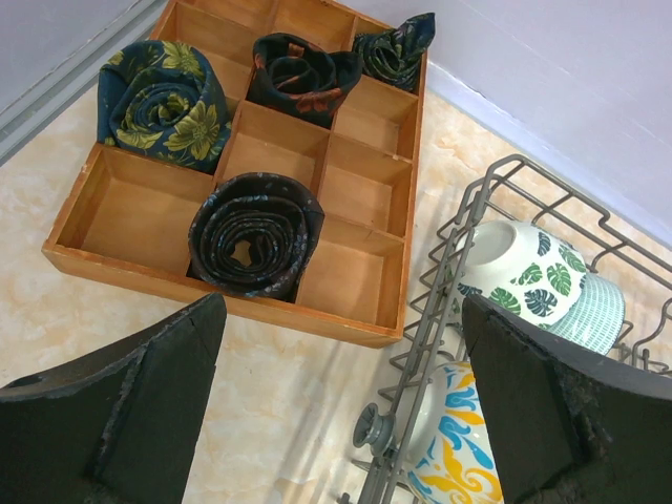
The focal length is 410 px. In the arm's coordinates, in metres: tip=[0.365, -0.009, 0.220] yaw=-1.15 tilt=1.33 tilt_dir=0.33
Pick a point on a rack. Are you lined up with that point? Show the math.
Rack: at (484, 193)
Where the gripper would land if lowered vertically: (258, 381)
Error right in the image ≈ 0.164 m
Error up in the image ≈ 0.151 m
Image right, in the arm's axes = (cos(yaw), sin(yaw)) = (cos(-1.15), sin(-1.15)) = (0.408, -0.913)
Image up, in the arm's axes = (-sin(yaw), cos(yaw)) = (0.913, 0.408)
Move = error right · image right + error up · image up = 0.164 · (0.408, -0.913) + 0.151 · (0.913, 0.408) = (0.205, -0.088) m
Target = tip + move = (0.365, -0.009) + (0.205, -0.088) = (0.570, -0.097) m
Distance to move = √(0.205² + (-0.088)²) = 0.223 m
Lined up (within 0.02 m)? 0.223 ≥ 0.02, so no
